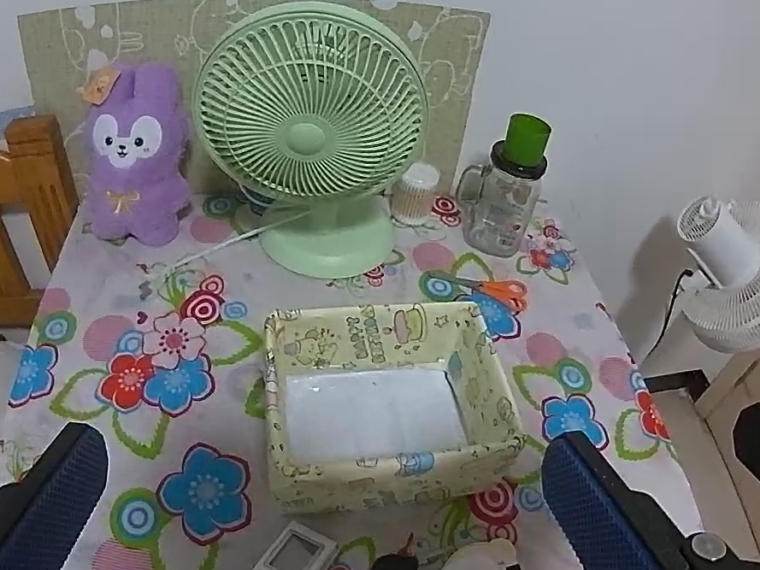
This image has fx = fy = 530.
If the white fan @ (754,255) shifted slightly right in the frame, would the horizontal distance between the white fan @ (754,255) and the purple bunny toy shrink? no
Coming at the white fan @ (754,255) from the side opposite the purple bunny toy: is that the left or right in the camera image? right
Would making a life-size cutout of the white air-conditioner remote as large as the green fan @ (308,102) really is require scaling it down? no
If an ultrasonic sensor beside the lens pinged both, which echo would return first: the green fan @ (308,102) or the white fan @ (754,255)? the green fan
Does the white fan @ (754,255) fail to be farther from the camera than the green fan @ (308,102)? no
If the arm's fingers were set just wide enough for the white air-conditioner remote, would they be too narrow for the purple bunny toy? yes
